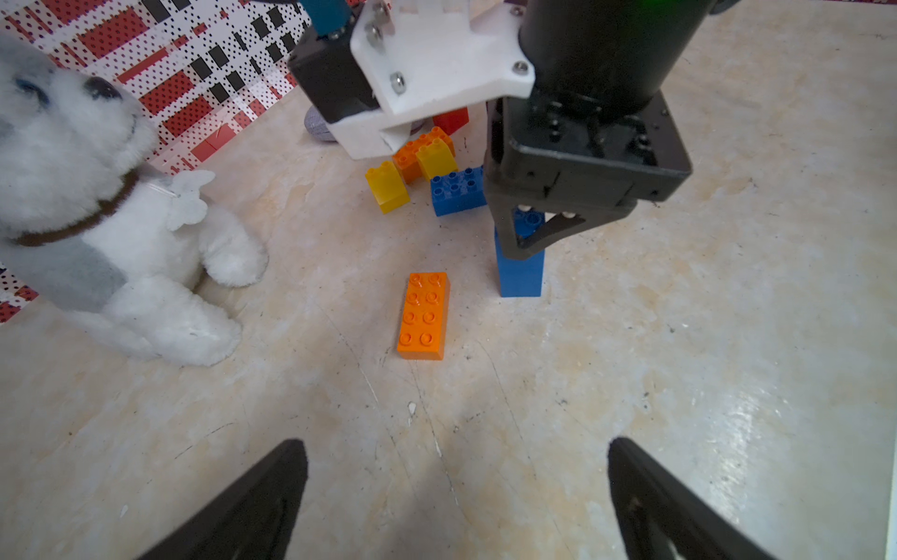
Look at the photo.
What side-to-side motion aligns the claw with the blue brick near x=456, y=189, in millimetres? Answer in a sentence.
The sideways correction needed to align the end effector with the blue brick near x=456, y=189 is 3 mm right.

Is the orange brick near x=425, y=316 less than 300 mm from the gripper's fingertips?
Yes.

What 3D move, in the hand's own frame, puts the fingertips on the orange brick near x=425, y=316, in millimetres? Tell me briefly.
Shift 21 mm left, 46 mm down and 140 mm forward.

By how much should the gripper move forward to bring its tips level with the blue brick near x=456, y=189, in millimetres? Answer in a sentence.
Along the tool axis, the blue brick near x=456, y=189 sits beyond the tool tip by 238 mm.

